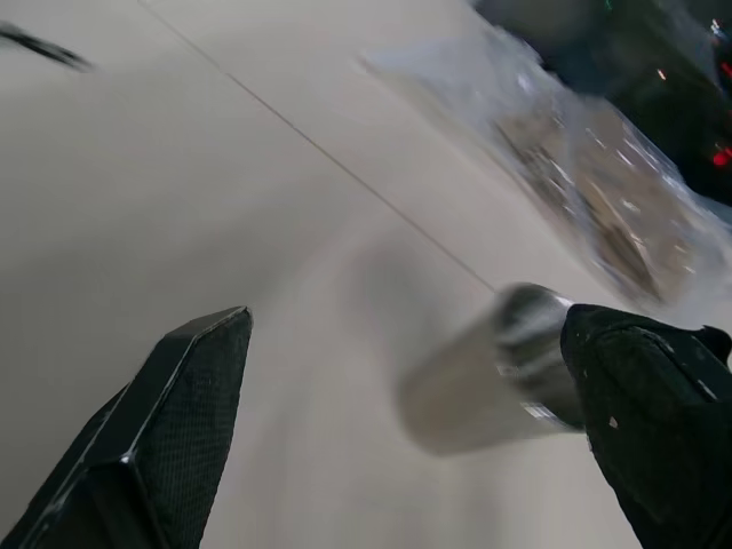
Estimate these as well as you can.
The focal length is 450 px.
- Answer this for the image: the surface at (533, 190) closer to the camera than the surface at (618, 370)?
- no
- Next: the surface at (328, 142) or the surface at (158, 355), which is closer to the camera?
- the surface at (158, 355)
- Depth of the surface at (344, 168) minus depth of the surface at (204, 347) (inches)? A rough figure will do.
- ~9 inches
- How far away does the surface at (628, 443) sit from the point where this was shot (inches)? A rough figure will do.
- ~3 inches
